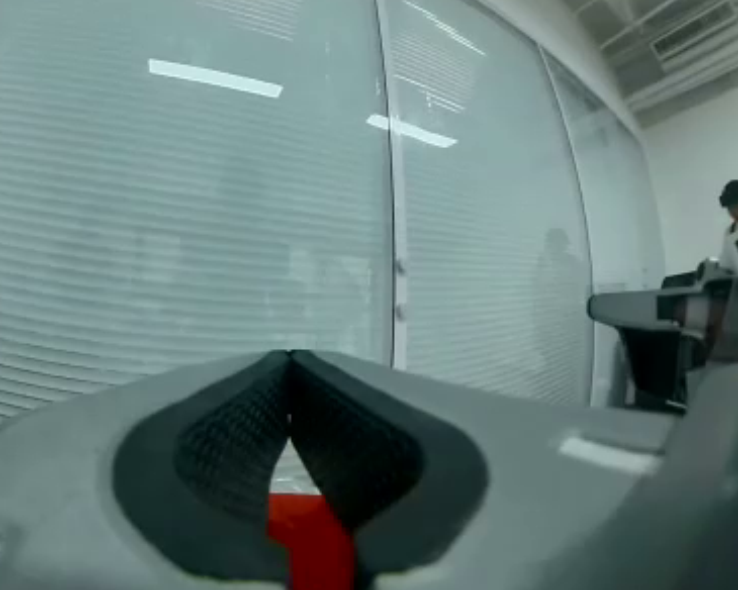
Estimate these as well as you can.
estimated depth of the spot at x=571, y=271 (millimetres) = 1134
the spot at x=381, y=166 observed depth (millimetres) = 649
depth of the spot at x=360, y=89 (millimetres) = 616
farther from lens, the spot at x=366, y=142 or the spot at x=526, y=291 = spot at x=526, y=291
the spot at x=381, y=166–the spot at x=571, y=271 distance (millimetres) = 917
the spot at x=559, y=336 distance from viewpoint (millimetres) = 1076
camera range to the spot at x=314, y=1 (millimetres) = 535
